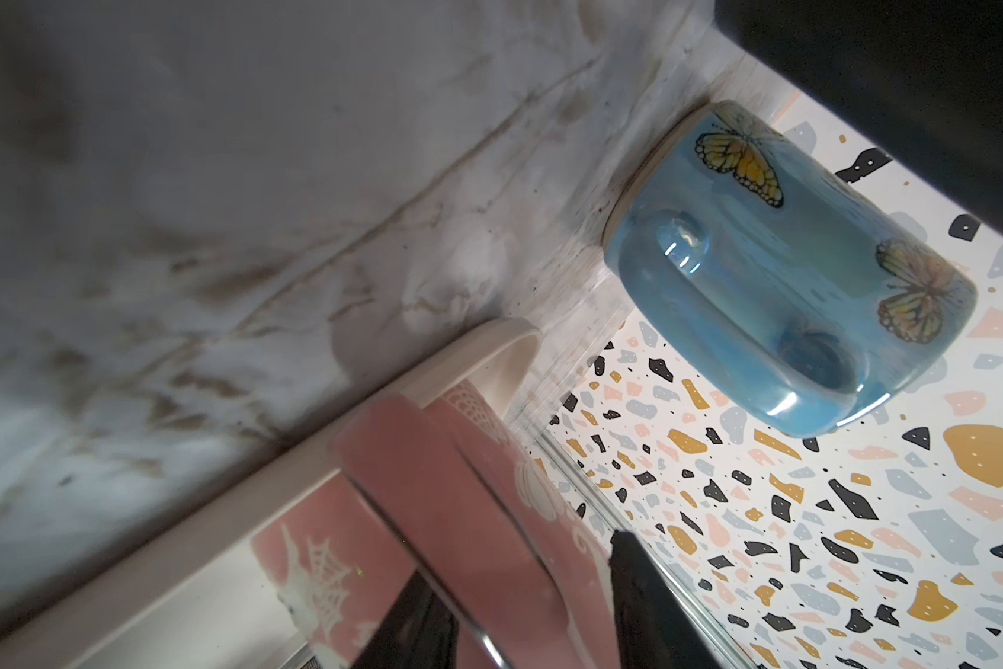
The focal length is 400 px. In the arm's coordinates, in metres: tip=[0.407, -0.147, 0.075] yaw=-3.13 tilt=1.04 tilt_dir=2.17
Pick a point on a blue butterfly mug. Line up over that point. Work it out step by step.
Blue butterfly mug: at (802, 300)
Spot straight below the gripper: (369, 356)
Error right in the image ≈ 0.114 m
Error up in the image ≈ -0.020 m, ignoring height (the point only appears above the landing spot because of the viewpoint)
Image right, in the arm's axes = (cos(yaw), sin(yaw)) = (cos(-3.13), sin(-3.13)) = (-1.000, -0.012)
Image up, in the arm's axes = (-sin(yaw), cos(yaw)) = (0.012, -1.000)
Move = error right × image right + error up × image up = 0.114 × (-1.000, -0.012) + (-0.020) × (0.012, -1.000) = (-0.114, 0.019) m
Target = tip + move = (0.407, -0.147) + (-0.114, 0.019) = (0.293, -0.128) m
Distance to move = √((-0.114)² + 0.019²) = 0.116 m
Lined up already (within 0.02 m)? 0.116 ≥ 0.02, so no
